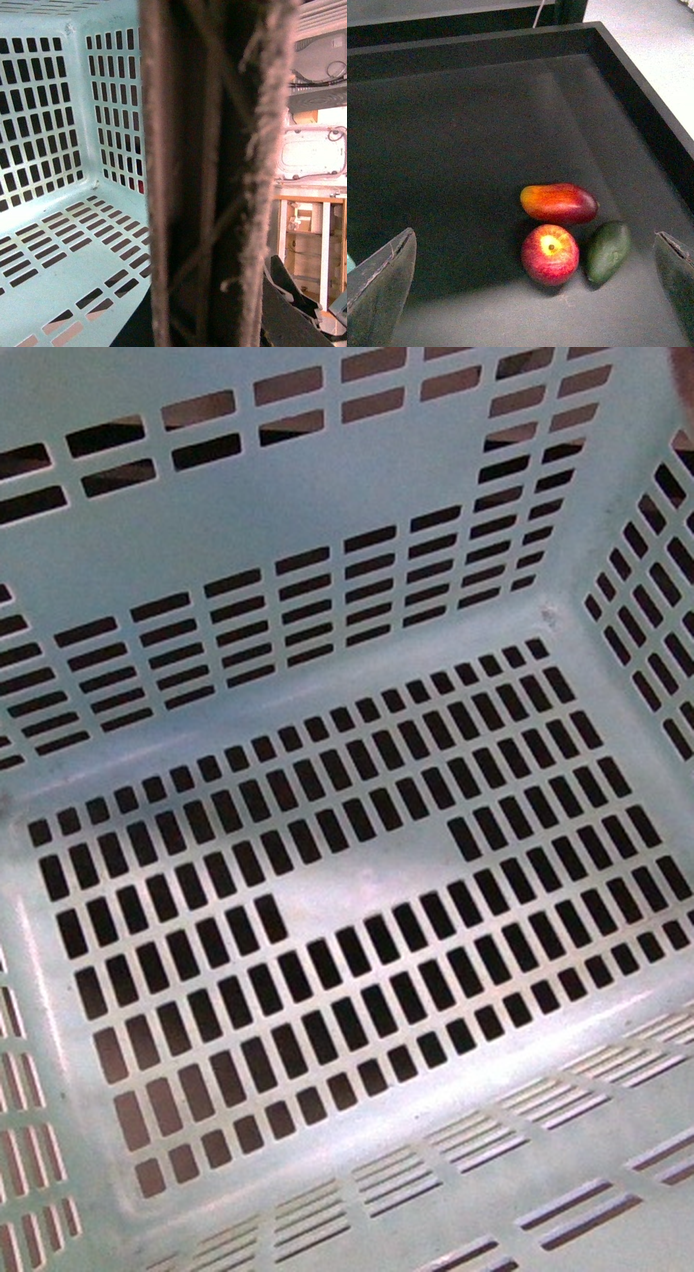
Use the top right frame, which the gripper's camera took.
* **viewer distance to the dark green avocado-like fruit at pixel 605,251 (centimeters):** 41
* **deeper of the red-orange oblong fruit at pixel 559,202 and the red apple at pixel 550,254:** red-orange oblong fruit
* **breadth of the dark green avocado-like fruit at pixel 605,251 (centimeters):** 5
